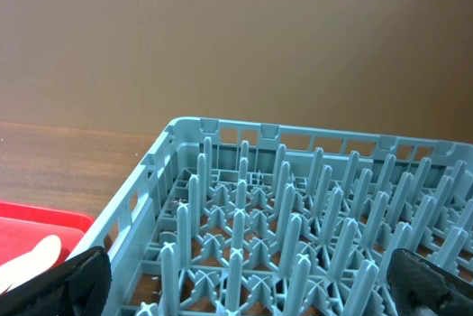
Operator: For alignment with the red tray at <6, 227>, is a rightward move of the end effector required?
Robot: no
